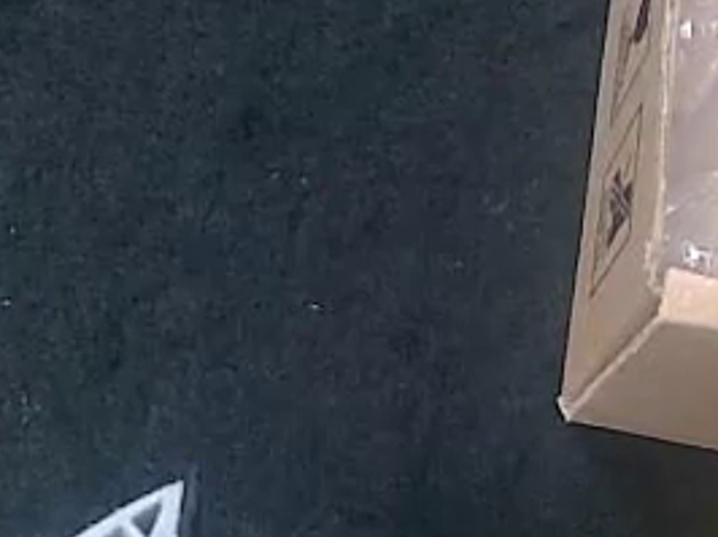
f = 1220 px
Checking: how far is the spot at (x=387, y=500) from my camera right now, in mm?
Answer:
Its depth is about 195 mm.
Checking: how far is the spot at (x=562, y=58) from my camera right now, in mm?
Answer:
Its depth is about 232 mm.
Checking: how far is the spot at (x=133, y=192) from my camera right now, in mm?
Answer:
Its depth is about 212 mm.
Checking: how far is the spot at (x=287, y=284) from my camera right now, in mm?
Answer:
Its depth is about 208 mm.
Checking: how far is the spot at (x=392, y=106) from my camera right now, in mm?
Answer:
Its depth is about 224 mm.
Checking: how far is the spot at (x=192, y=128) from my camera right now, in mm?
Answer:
Its depth is about 218 mm.
